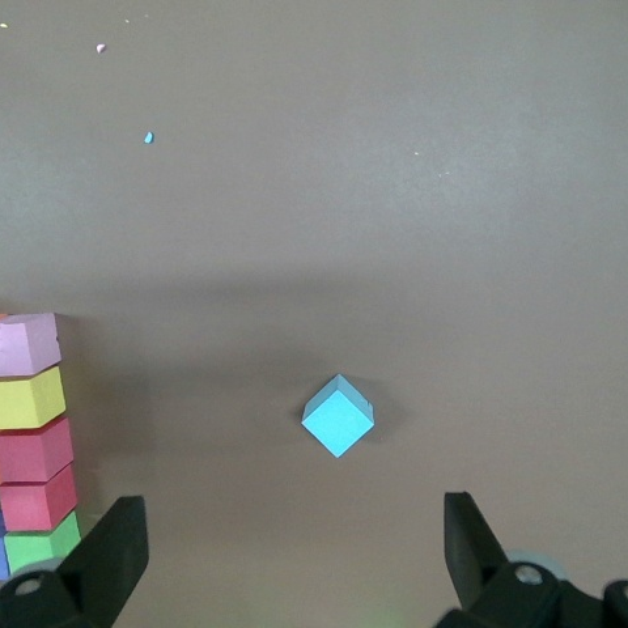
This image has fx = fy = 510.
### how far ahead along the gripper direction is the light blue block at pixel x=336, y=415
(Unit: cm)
39.3 centimeters

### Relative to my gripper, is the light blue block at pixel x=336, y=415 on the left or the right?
Right

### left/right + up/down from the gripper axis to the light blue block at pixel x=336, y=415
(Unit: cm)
2.2 centimeters right, 9.7 centimeters down

